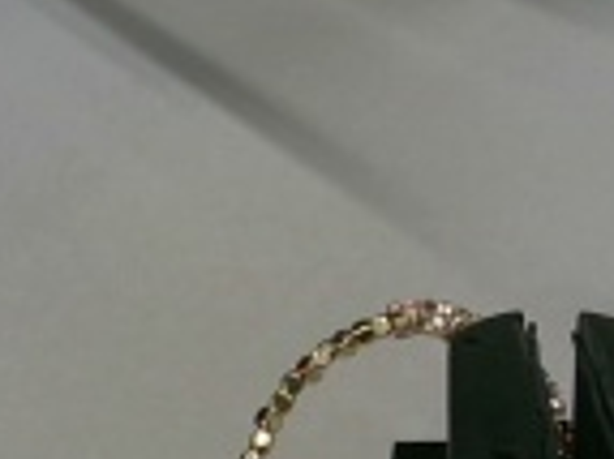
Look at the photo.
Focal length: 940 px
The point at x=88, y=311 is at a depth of 22.2 centimeters.
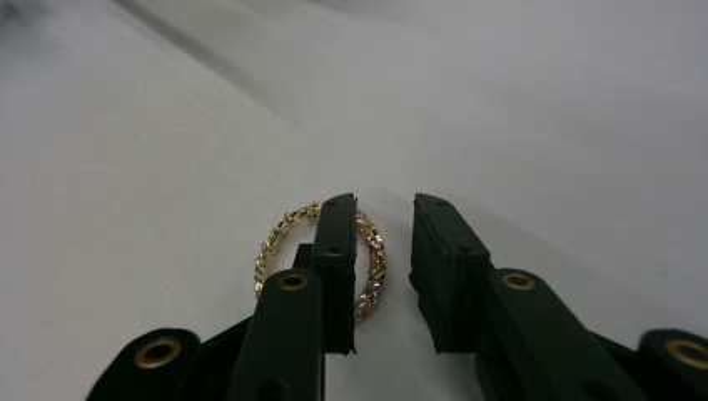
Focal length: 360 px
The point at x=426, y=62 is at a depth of 16.1 centimeters.
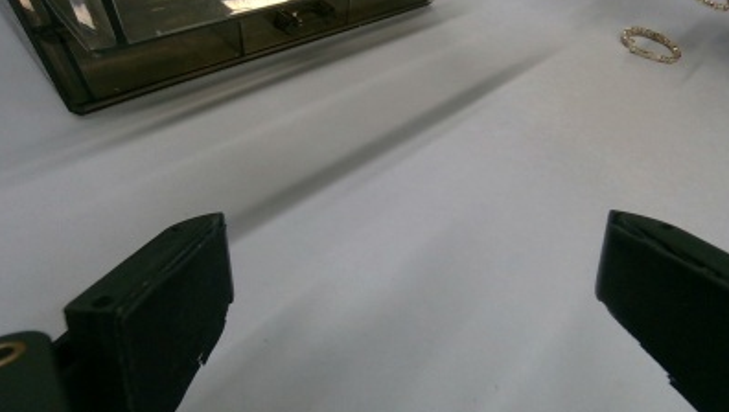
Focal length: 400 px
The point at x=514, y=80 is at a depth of 23.9 centimeters.
